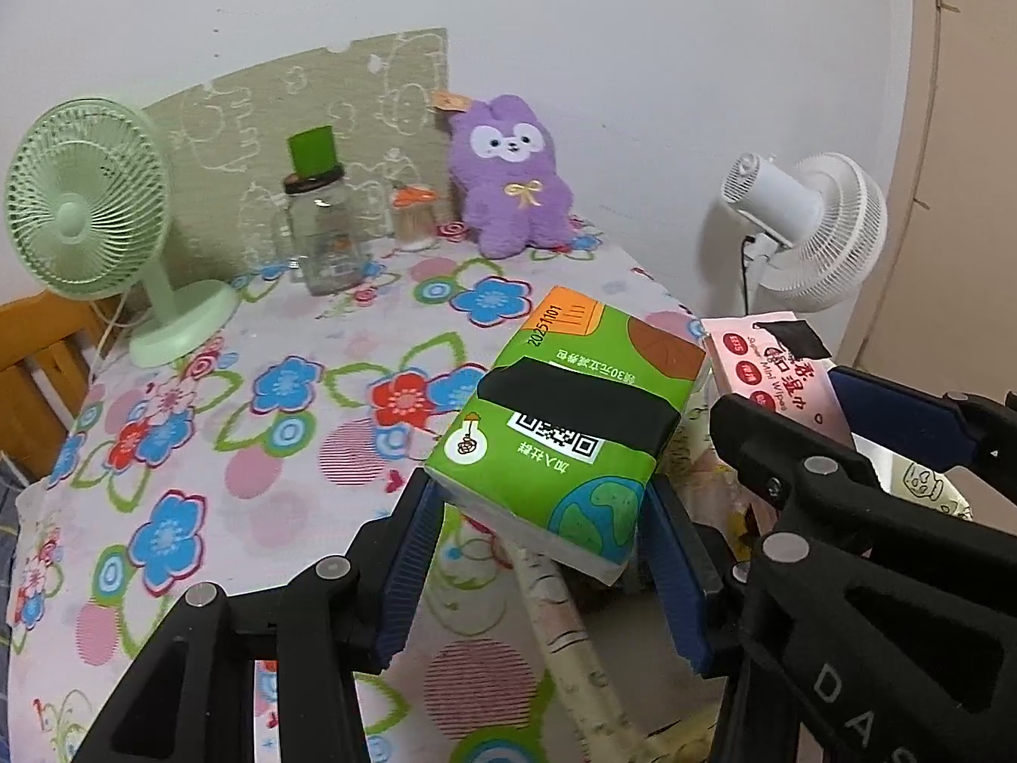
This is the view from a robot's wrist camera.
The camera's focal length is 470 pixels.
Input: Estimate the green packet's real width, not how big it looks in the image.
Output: 0.049 m
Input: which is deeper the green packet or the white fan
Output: The white fan
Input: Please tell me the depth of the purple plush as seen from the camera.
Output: 0.514 m
